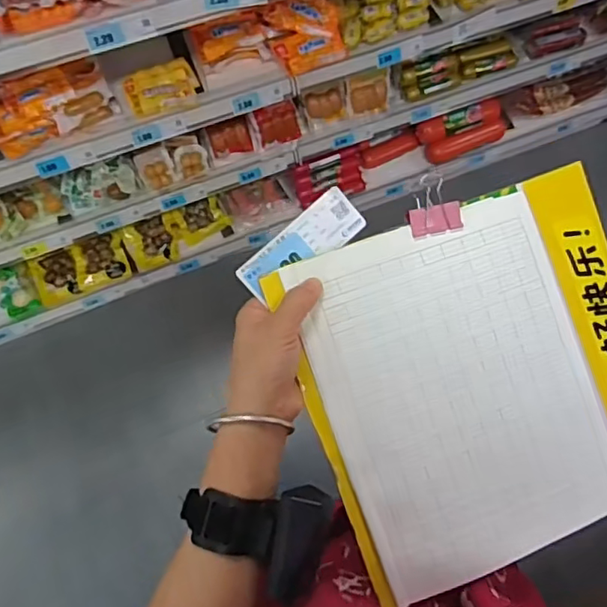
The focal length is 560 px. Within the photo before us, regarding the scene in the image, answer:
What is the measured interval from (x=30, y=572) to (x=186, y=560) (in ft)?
3.905

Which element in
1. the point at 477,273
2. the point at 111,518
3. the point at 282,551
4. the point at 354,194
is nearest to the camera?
the point at 282,551

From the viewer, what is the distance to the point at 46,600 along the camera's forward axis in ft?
4.362

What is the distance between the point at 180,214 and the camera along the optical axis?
1.469m

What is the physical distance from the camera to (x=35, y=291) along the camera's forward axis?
1.413 m

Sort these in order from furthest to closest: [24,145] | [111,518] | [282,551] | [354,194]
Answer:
[354,194] > [111,518] > [24,145] > [282,551]

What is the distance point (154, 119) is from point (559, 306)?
2.744ft

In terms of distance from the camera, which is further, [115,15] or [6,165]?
[6,165]

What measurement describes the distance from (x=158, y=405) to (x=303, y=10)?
0.977 m

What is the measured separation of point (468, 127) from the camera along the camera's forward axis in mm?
1529

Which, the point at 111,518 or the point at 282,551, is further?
the point at 111,518

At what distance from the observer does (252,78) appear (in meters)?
1.071

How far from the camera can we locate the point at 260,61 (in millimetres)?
1066

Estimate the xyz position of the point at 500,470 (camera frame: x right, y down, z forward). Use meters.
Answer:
(0.148, 0.124, 0.418)

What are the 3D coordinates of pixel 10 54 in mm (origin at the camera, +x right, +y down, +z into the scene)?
(-416, -355, 815)

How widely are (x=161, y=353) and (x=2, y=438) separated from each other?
414mm

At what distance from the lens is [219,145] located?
127.6cm

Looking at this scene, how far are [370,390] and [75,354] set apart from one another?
1.179 metres

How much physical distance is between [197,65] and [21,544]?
1145 mm

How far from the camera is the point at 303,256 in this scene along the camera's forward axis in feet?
1.387

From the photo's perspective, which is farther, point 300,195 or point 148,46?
point 300,195

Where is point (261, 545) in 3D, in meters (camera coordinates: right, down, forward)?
(-0.027, 0.160, 0.381)

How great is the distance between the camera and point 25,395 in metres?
1.408
